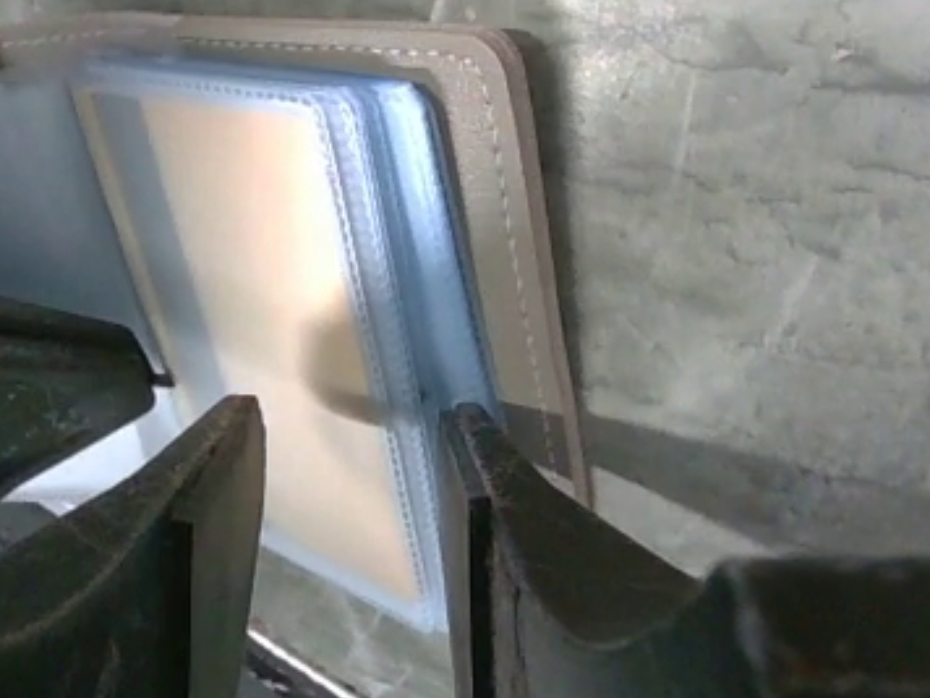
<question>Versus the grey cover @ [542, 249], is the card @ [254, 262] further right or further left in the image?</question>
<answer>left</answer>
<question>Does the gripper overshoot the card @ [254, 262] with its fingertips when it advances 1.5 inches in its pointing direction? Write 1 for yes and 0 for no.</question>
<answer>1</answer>
